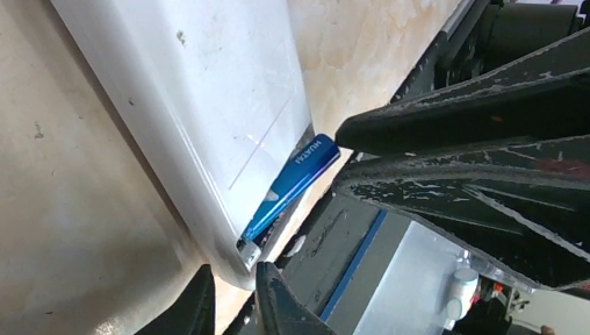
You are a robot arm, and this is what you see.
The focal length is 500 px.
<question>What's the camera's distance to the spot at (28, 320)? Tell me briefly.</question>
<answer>The camera is 99 millimeters from the spot at (28, 320).</answer>
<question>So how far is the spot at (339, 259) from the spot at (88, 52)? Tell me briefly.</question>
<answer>Around 201 millimeters.</answer>
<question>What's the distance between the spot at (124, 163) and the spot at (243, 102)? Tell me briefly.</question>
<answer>32 millimeters or so.</answer>
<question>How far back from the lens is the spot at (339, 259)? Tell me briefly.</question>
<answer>Its depth is about 269 millimeters.</answer>
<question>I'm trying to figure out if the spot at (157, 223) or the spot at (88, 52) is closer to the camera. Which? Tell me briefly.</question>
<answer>The spot at (88, 52) is closer.</answer>
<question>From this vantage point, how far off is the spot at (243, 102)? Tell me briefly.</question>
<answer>That's 123 millimeters.</answer>
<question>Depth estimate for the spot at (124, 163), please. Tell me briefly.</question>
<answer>Approximately 116 millimeters.</answer>
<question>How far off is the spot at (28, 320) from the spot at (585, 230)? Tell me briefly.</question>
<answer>Approximately 151 millimeters.</answer>
